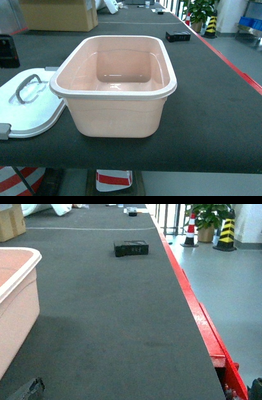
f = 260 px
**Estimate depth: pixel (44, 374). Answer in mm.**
404 millimetres

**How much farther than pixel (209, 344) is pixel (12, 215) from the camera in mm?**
796 millimetres

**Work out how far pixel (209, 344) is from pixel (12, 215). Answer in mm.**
1205 millimetres

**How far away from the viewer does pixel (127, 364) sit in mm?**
434 millimetres

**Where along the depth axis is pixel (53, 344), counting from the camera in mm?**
480 millimetres

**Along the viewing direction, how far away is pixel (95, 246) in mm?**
1160 millimetres

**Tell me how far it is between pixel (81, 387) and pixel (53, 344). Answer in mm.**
133 millimetres

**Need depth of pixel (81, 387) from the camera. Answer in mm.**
382 millimetres

